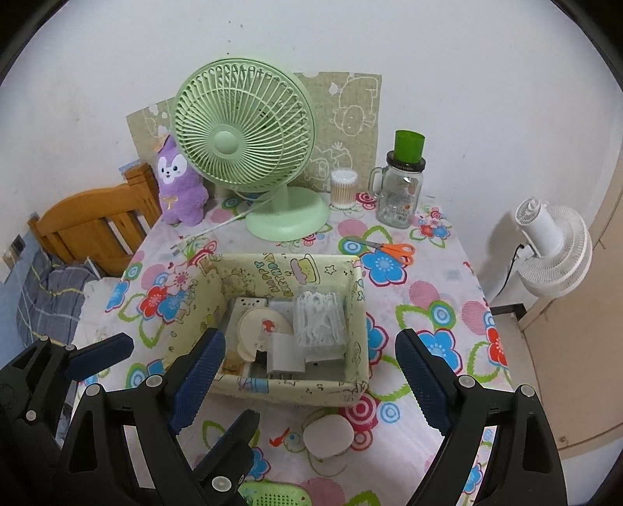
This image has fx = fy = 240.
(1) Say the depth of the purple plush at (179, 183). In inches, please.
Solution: The camera is separated from the purple plush at (179, 183) by 17.4 inches.
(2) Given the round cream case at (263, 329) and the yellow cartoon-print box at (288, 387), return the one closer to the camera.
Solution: The round cream case at (263, 329) and the yellow cartoon-print box at (288, 387) differ in depth, and the closer of them is the yellow cartoon-print box.
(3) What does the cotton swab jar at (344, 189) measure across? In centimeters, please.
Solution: The width across the cotton swab jar at (344, 189) works out to 5.2 centimeters.
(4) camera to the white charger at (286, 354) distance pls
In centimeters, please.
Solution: The distance between the lens and the white charger at (286, 354) is 25.9 centimeters.
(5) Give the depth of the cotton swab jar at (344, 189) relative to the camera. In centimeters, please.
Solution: The estimated depth of the cotton swab jar at (344, 189) from the camera is 47.3 centimeters.
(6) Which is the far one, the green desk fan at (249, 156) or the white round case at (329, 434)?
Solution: Measured from the camera, the farther of the green desk fan at (249, 156) and the white round case at (329, 434) is the green desk fan.
